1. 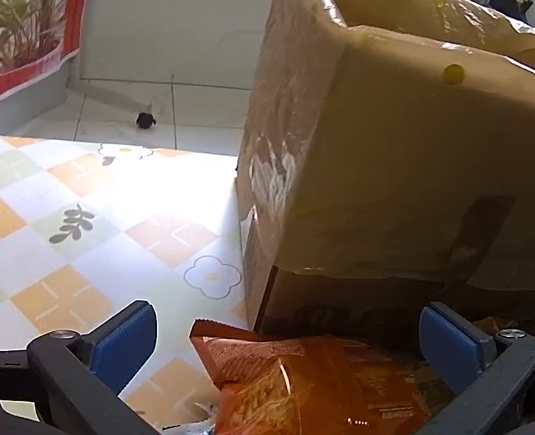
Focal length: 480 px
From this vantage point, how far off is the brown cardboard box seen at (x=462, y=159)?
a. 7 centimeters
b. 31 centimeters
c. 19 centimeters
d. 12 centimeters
c
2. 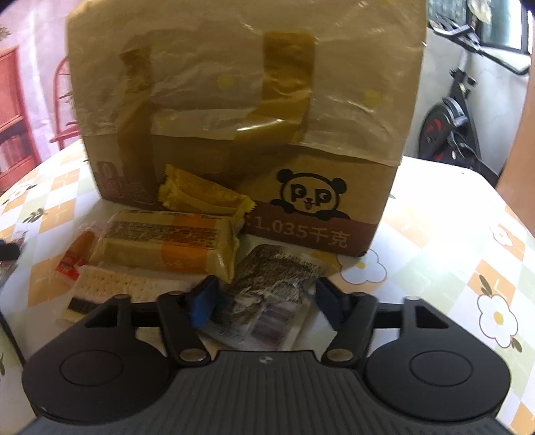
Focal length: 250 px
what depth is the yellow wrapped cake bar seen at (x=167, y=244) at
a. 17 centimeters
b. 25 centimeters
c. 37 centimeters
a
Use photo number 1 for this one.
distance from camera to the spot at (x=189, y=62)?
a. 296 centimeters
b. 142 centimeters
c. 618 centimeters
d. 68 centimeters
b
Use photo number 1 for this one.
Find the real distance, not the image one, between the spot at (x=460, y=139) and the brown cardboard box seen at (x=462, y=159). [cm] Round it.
1 centimeter.
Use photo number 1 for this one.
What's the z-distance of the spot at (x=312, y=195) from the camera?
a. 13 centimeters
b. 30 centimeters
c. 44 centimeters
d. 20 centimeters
d
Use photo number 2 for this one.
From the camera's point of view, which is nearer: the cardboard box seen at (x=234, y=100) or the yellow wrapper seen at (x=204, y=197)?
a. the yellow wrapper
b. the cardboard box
b
